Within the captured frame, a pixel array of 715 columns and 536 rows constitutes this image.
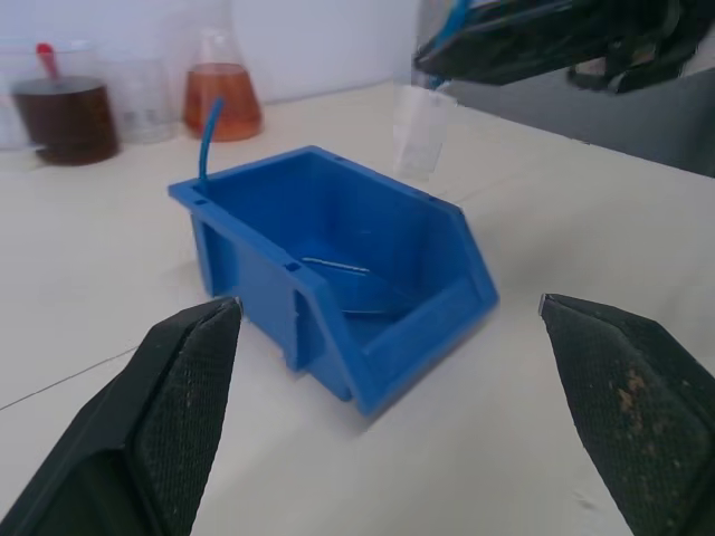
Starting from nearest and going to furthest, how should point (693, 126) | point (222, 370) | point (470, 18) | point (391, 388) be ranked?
point (222, 370) < point (470, 18) < point (391, 388) < point (693, 126)

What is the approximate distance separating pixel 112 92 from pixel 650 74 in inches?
21.14

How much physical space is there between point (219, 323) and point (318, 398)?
0.165 meters

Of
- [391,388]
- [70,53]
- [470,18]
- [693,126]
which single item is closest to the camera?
[470,18]

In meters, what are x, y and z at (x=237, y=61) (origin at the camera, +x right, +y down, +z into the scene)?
(-0.158, -0.275, 0.577)

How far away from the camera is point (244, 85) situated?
0.557 metres

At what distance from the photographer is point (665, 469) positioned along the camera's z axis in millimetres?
62

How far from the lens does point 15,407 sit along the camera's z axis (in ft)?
0.752

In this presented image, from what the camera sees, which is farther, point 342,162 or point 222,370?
point 342,162

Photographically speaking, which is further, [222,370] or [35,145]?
[35,145]

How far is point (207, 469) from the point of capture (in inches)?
3.04

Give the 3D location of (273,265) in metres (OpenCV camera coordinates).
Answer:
(-0.040, -0.002, 0.212)

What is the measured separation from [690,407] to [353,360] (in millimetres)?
152

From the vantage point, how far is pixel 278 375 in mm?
251

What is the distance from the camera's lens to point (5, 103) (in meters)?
0.468

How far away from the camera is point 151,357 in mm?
70

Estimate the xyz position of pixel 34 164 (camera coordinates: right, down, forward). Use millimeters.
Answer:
(-353, -115, 474)

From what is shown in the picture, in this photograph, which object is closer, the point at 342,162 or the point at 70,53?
the point at 342,162

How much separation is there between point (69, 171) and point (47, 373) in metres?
0.305

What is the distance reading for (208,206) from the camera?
0.820 ft

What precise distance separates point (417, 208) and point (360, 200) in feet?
0.161

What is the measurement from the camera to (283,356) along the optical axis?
0.860 ft

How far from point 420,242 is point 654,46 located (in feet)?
0.535
